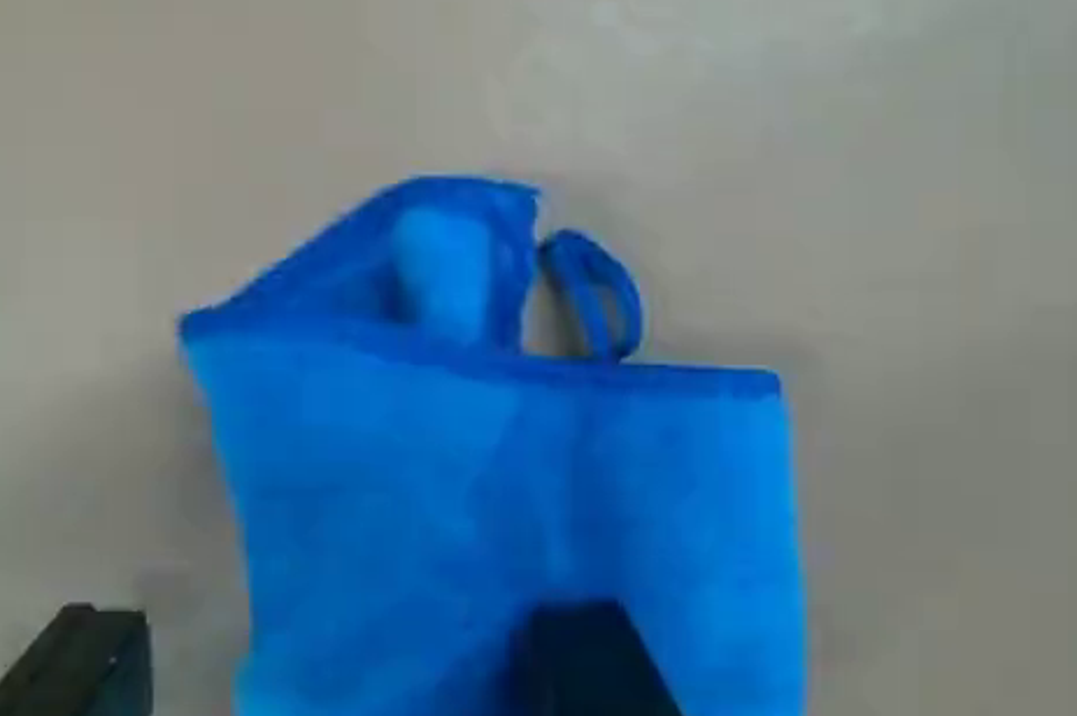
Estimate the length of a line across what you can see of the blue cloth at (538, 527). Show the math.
Actual size ≈ 9.2 cm
Edge pixels: (247, 566), (793, 494)
Size in pixels = √((793 - 247)² + (566 - 494)²) = 551 px
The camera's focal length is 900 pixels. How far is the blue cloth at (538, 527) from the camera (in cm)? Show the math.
Distance = focal length · actual size / size in pixels = 900 · 9.2 / 551 = 15.0 cm
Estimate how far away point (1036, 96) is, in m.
0.174
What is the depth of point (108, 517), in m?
0.197
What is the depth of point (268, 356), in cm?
13.9
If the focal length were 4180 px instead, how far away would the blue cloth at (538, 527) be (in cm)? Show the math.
Distance = focal length · actual size / size in pixels = 4180 · 9.2 / 551 = 69.8 cm
